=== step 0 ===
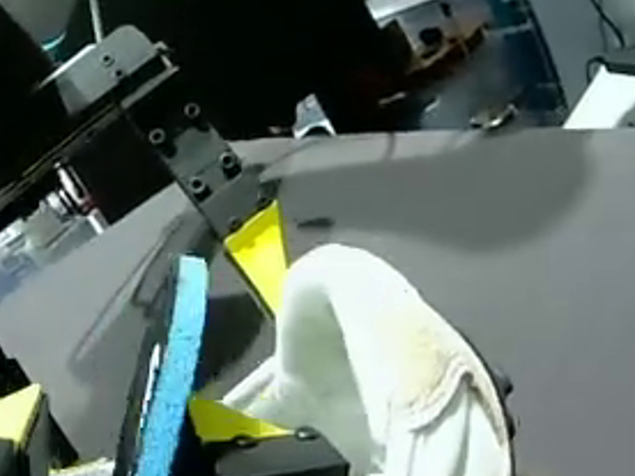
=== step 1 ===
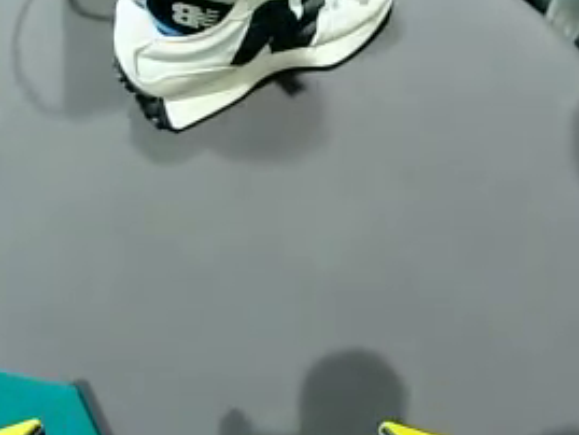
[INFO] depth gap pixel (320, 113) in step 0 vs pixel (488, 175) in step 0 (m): 2.58
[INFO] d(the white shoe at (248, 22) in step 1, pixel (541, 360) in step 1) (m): 0.34
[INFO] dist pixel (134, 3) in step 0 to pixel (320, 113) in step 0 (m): 1.32
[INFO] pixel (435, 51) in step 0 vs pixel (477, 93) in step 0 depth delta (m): 0.70
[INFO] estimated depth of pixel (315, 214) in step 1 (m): 0.36
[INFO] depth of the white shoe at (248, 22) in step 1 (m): 0.34
